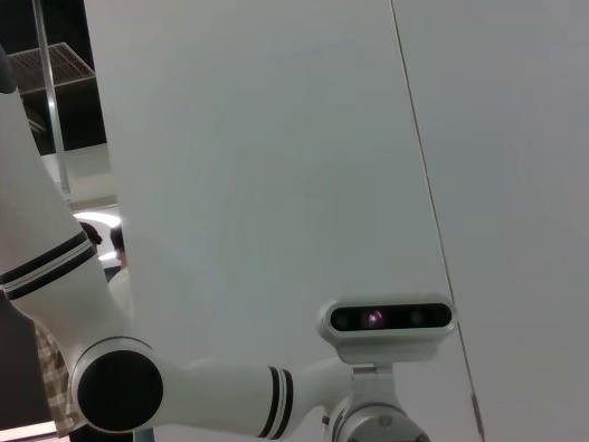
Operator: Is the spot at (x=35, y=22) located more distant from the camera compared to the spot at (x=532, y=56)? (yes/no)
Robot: Yes.
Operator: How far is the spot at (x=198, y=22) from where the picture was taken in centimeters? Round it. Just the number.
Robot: 94
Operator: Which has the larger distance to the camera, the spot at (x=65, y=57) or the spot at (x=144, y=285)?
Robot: spot at (x=65, y=57)
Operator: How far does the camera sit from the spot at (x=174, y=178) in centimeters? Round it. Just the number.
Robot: 91
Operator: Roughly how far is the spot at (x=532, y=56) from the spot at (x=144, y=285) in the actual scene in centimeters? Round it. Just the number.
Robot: 58
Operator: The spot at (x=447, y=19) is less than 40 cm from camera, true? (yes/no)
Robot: No.
